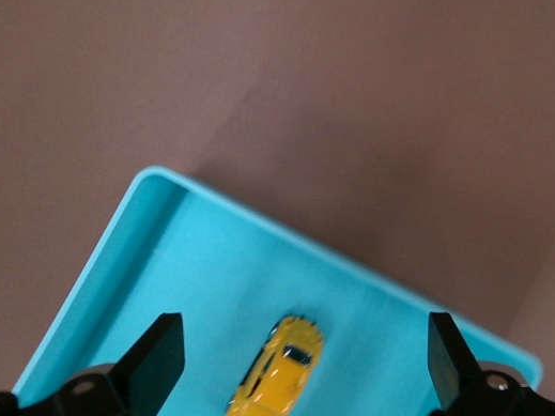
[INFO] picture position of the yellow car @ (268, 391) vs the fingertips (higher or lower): Lower
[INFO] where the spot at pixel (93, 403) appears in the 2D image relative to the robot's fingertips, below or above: Below
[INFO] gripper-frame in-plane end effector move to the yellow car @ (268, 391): 4 centimetres left and 13 centimetres down
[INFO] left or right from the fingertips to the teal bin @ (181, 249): Left
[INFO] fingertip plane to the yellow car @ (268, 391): 15 centimetres
